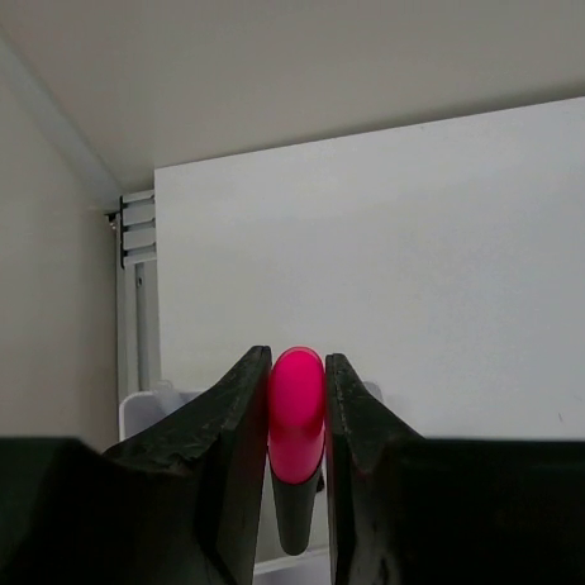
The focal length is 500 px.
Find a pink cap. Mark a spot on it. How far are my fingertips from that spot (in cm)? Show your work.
Where the fingertips would meet: at (296, 364), depth ≈ 14.9 cm
Pink cap: at (298, 372), depth ≈ 12.4 cm
Ahead = object depth - fingertip depth = 12.4 - 14.9 = -2.5 cm
Right of the fingertips ≈ 0.1 cm
Down from the fingertips ≈ -0.1 cm
Straight-line distance = sqrt(ahead^2 + right^2 + down^2) = sqrt((-2.5)^2 + 0.1^2 + (-0.1)^2) = 2.5 cm
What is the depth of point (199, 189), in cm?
49.4
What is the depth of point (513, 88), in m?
0.500
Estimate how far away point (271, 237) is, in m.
0.464
